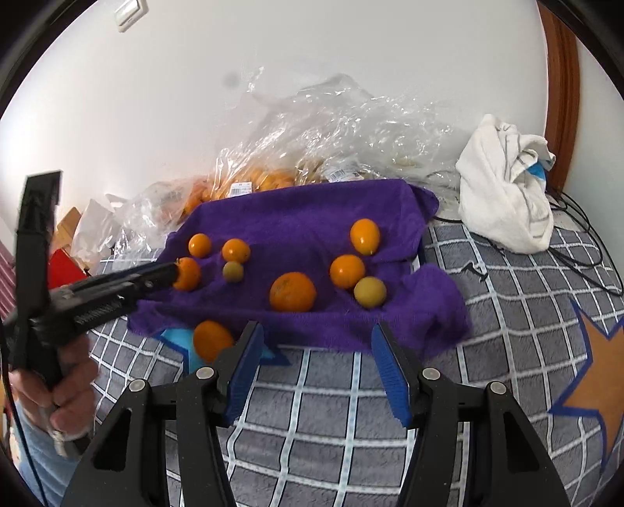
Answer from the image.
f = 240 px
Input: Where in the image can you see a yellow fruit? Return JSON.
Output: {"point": [369, 291]}
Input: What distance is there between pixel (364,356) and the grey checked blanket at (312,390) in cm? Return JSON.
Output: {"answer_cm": 4.9}
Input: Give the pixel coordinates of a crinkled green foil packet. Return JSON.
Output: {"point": null}
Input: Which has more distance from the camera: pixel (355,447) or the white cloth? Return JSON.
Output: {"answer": "white cloth"}
